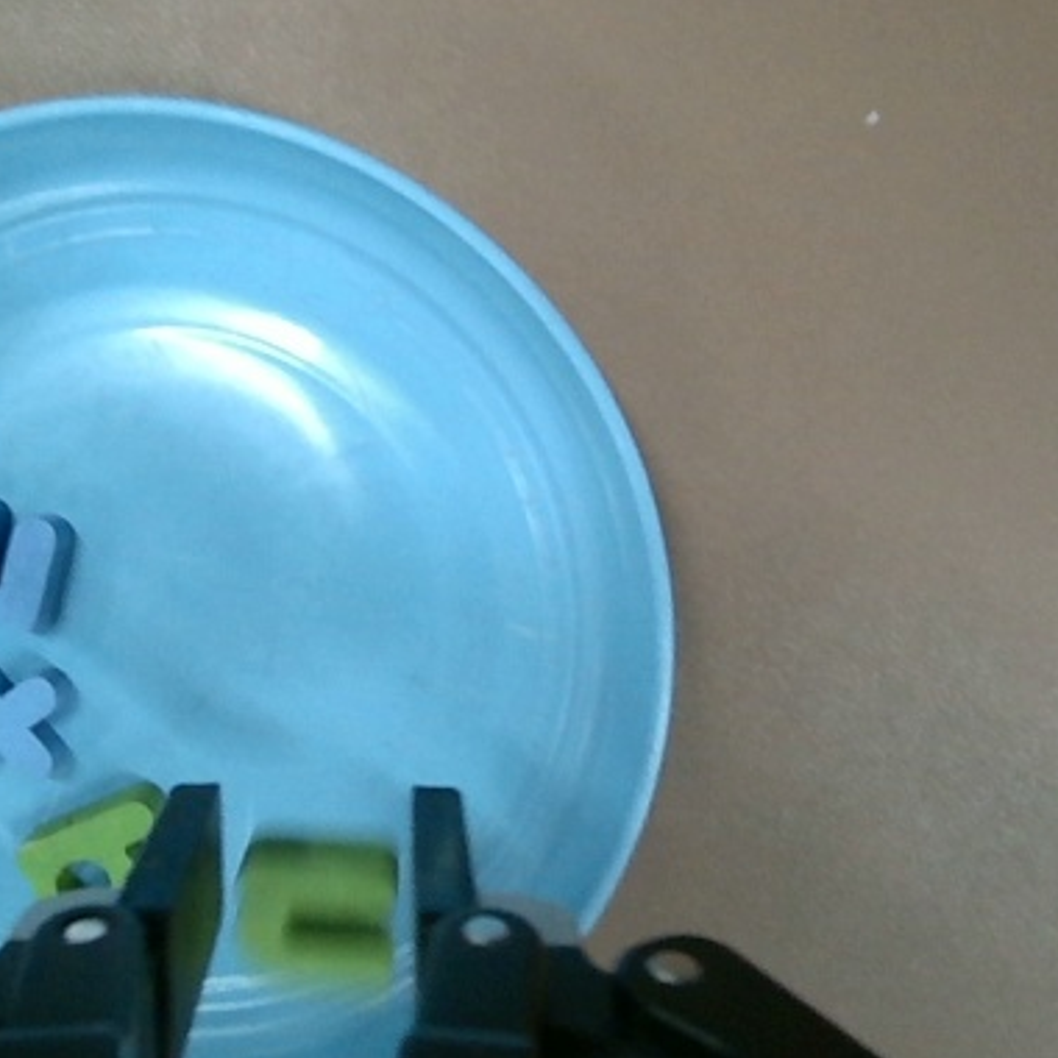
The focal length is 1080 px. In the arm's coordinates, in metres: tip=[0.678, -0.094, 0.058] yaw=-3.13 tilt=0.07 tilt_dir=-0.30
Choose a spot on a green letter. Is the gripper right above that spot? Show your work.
Green letter: pixel (321, 906)
Going straight down, the gripper lands at: (311, 887)
Error right in the image ~ 0.003 m
Error up in the image ~ 0.000 m
Image right, in the arm's axes = (cos(yaw), sin(yaw)) = (cos(-3.13), sin(-3.13)) = (-1.000, -0.012)
Image up, in the arm's axes = (-sin(yaw), cos(yaw)) = (0.012, -1.000)
Move = error right * image right + error up * image up = 0.003 * (-1.000, -0.012) + 0.000 * (0.012, -1.000) = (-0.003, 0.000) m
New position = tip + move = (0.678, -0.094) + (-0.003, 0.000) = (0.675, -0.094) m
Length of the move = sqrt((-0.003)**2 + 0.000**2) = 0.003 m
Lined up (within 0.02 m)? 0.003 < 0.02, so yes
